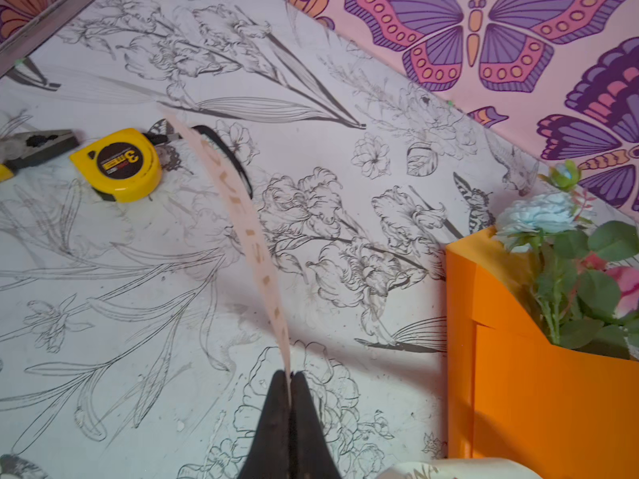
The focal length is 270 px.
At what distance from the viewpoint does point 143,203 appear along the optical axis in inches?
8.87

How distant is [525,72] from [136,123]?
0.521 m

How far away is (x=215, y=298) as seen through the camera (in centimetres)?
22.7

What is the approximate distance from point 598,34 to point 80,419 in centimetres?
65.3

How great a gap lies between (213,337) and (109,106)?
0.231 meters

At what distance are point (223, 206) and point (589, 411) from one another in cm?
39.2

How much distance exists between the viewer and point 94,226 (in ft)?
0.671

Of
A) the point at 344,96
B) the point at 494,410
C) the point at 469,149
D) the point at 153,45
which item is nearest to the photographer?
the point at 494,410

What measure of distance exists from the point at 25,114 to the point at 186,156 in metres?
0.139

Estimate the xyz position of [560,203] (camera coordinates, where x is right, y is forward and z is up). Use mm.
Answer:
(280, 353, 40)

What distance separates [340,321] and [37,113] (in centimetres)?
33.1

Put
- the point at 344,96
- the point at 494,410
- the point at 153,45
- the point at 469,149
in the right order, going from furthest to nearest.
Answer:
the point at 469,149
the point at 344,96
the point at 153,45
the point at 494,410

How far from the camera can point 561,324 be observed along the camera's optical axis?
0.325 m

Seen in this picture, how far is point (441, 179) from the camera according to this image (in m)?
0.385

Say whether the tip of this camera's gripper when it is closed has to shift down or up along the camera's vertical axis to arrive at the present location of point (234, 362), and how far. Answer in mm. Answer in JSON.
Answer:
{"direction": "down", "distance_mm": 47}

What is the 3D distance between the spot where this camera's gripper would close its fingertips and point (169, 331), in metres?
0.158

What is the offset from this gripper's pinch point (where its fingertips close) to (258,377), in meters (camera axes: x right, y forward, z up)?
(-0.040, 0.129, -0.059)

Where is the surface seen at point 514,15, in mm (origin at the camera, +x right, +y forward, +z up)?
(248, 373, 270)

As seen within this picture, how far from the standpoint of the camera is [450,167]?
0.401m

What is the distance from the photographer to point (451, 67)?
436 mm

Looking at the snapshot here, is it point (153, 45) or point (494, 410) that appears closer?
point (494, 410)

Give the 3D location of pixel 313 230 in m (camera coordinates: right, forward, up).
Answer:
(-0.009, 0.285, 0.010)

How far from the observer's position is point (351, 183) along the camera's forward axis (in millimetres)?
324

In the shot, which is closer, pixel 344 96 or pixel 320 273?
pixel 320 273

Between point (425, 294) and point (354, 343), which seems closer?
point (354, 343)

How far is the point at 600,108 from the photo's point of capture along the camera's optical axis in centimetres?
44.2

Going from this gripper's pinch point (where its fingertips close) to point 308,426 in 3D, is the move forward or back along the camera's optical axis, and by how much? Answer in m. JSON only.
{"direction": "back", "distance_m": 0.026}
